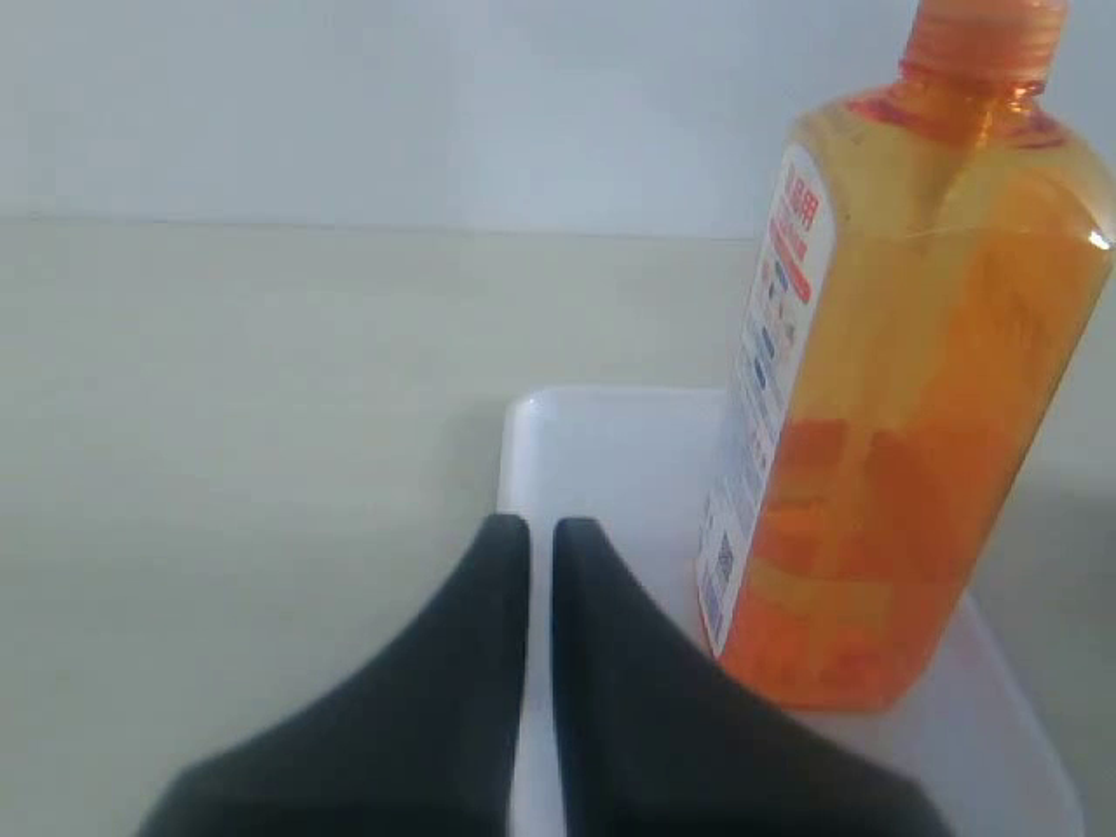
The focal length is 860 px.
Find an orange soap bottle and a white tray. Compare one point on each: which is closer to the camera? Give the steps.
Orange soap bottle: at (890, 438), depth ≈ 25.9 cm
White tray: at (593, 454), depth ≈ 46.3 cm
Comparison: 25.9 < 46.3
Closer: orange soap bottle
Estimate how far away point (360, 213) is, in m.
0.696
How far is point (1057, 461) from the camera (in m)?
0.470
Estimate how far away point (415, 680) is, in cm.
7.3
